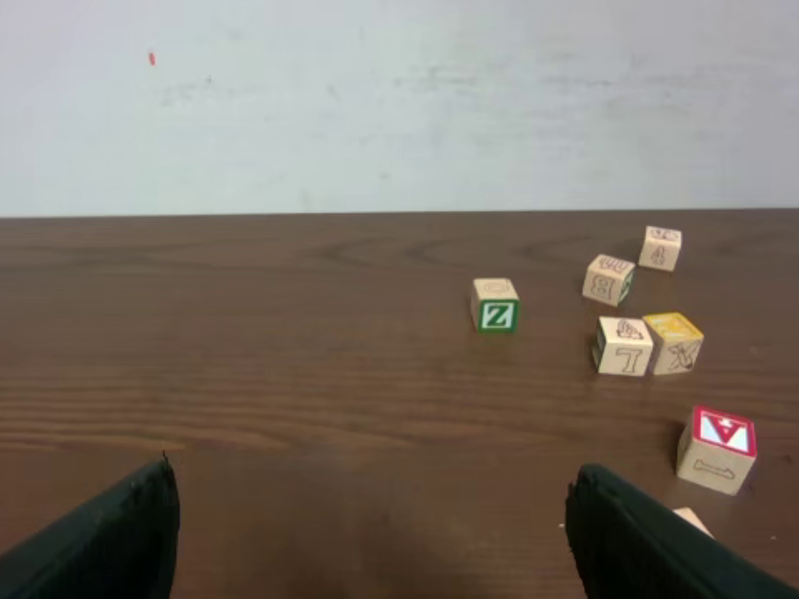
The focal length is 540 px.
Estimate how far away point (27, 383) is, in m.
0.366
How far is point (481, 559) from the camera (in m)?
0.258
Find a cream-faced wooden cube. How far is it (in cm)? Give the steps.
Location: (716, 443)
Edge pixels: (705, 485), (729, 415)
Span in the image = √((729 − 705)² + (485 − 415)²) = 74 px
True span ≈ 4.0 cm
Depth = focal length × true span ÷ span in the image = 540 × 4.0 ÷ 74 = 29.2 cm
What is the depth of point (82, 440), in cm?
32.1
